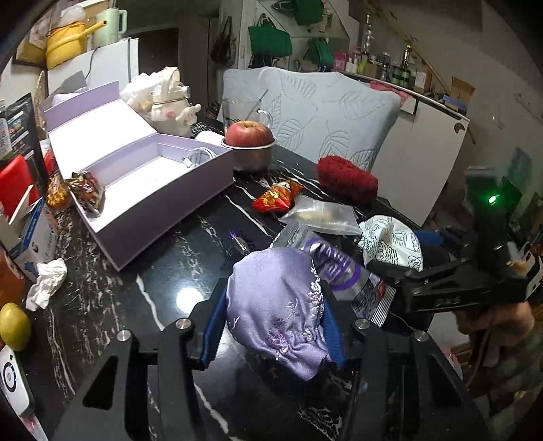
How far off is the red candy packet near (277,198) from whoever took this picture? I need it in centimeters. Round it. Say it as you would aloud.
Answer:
Twenty-five centimetres.
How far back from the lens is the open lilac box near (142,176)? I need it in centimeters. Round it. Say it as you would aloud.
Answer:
Thirty-two centimetres.
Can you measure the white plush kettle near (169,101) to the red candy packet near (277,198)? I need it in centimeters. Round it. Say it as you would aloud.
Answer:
Thirty-five centimetres.
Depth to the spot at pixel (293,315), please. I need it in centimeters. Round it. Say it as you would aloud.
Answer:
Nine centimetres.
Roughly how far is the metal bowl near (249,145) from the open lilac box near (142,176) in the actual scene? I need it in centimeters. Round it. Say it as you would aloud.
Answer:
Twenty-one centimetres.
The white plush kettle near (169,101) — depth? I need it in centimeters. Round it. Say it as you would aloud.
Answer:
Thirty-five centimetres.
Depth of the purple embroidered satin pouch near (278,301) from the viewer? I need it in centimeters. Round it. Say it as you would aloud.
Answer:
Nine centimetres.
